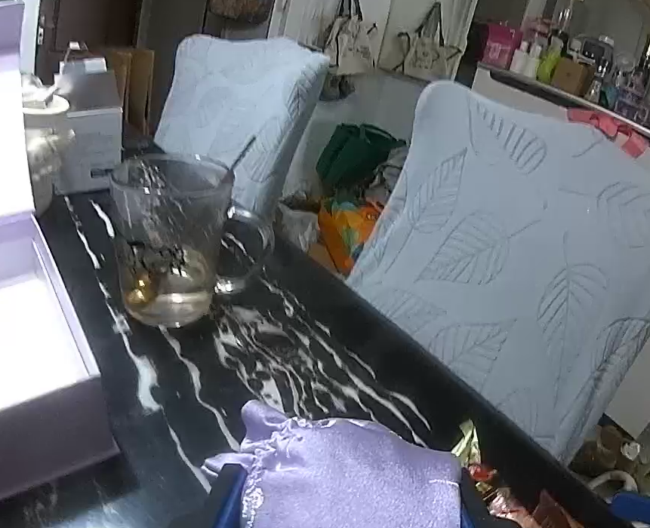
Tell me how far it is between the spot at pixel (250,369) and the spot at pixel (238,189). In m, please.
0.486 m
Of the two, the spot at pixel (448,327) and the spot at pixel (29,425), which one is farther back?
the spot at pixel (448,327)
distance camera the spot at pixel (238,189)
In m, please.
0.741 m
depth check: the spot at pixel (164,164) vs the spot at pixel (607,127), which is farther
the spot at pixel (607,127)
Quick one: depth of the spot at pixel (552,278) in m?
0.515 m
